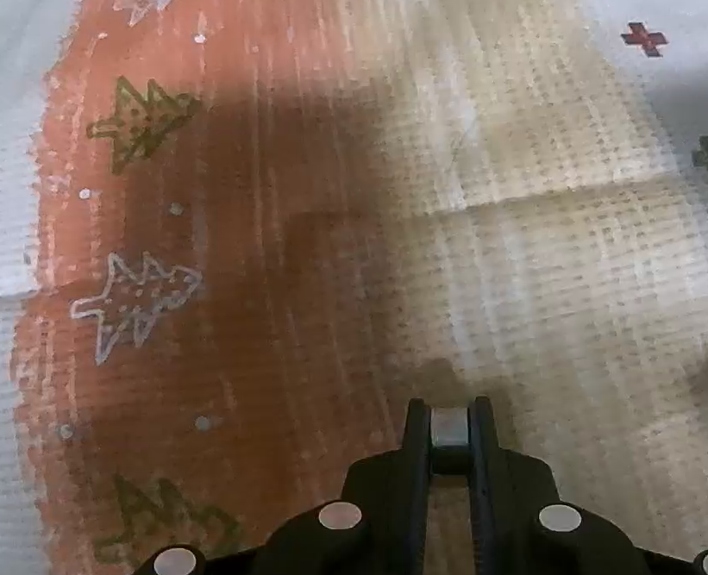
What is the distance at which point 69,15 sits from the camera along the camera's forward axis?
0.611ft

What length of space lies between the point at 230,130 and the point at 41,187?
0.071m

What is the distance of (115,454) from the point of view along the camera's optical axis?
129 millimetres

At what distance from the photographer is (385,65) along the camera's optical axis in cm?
16.9

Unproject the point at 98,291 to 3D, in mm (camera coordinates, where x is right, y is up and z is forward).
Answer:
(-77, -1, 145)

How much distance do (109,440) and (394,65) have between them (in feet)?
0.478

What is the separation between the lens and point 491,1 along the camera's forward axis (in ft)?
0.578

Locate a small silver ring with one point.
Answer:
(449, 429)

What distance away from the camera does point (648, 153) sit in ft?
0.496

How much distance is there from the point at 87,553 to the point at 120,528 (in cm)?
1.4

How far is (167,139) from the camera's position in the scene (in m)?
0.163

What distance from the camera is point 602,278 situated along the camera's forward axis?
14.0cm

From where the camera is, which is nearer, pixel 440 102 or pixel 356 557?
pixel 356 557

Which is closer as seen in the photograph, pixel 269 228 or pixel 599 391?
pixel 599 391

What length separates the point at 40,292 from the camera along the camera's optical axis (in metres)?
0.146

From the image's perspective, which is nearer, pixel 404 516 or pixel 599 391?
pixel 404 516

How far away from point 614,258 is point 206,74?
0.484ft

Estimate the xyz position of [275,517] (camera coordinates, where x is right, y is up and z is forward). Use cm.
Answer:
(-2.1, -5.7, 12.4)
